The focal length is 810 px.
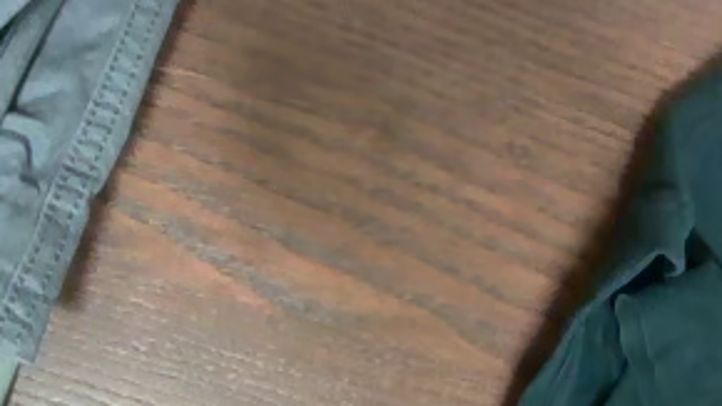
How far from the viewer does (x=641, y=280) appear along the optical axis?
0.276 meters

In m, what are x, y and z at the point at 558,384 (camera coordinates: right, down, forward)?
(0.066, 0.060, 0.276)

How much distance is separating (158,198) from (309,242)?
0.176 feet

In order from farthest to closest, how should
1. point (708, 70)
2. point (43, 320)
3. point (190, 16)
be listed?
point (708, 70), point (190, 16), point (43, 320)

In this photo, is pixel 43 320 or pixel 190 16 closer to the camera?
pixel 43 320

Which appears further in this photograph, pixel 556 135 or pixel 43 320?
pixel 556 135

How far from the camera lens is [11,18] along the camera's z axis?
0.216 m

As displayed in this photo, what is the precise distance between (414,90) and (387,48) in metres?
0.018

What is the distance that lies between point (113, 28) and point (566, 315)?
0.182 m

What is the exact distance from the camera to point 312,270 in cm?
27.9

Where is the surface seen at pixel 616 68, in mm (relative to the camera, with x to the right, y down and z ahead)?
(96, -51, 303)

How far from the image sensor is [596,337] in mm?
278

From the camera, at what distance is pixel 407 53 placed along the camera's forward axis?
29.2 centimetres

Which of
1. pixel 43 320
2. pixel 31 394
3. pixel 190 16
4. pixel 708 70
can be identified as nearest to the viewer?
pixel 43 320

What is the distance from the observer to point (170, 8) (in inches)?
10.11

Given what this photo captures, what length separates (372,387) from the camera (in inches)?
10.91

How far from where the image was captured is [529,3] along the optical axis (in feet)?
0.988

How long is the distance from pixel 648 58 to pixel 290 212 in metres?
0.148

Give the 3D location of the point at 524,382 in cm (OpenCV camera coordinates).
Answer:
(5.6, 6.1, 28.4)

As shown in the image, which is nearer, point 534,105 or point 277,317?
point 277,317

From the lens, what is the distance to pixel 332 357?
276mm

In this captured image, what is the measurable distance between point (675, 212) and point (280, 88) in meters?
0.141
